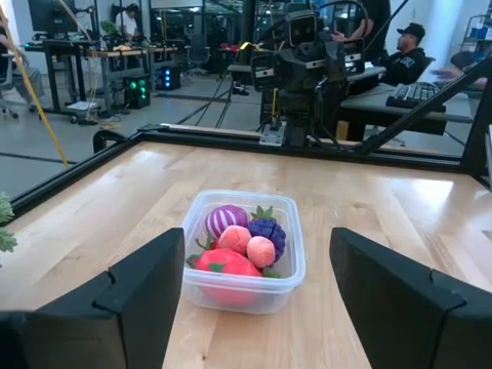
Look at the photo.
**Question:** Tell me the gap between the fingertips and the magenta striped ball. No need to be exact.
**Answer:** Around 0.27 m

